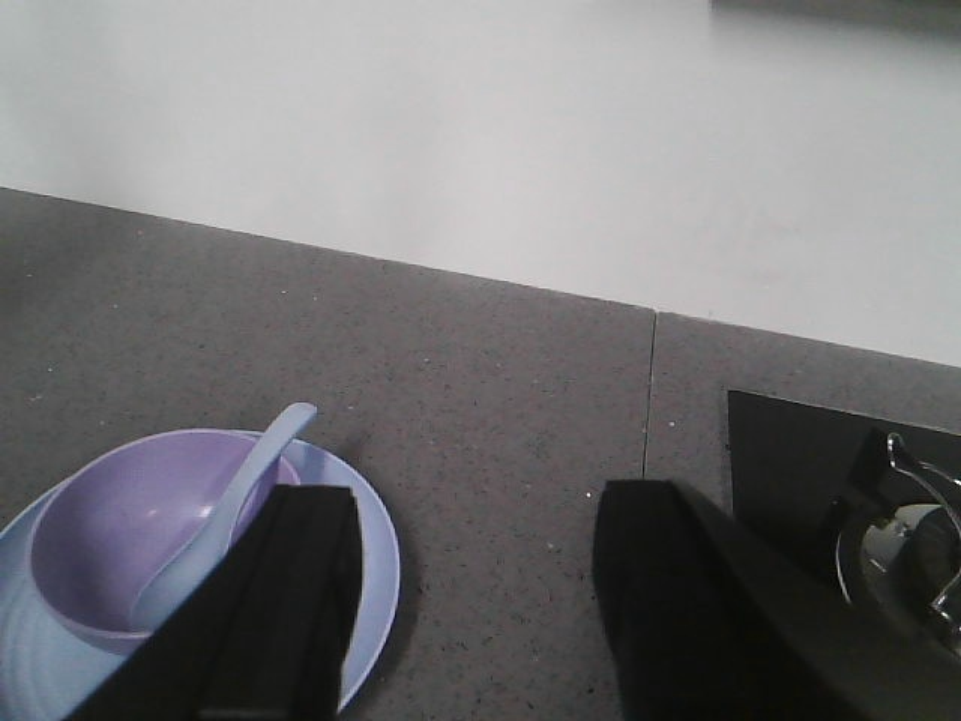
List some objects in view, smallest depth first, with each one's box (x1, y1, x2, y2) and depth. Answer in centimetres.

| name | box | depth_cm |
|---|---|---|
| light blue plate | [0, 440, 401, 721] | 36.8 |
| light blue spoon | [131, 403, 317, 629] | 40.9 |
| purple bowl | [27, 430, 299, 653] | 42.2 |

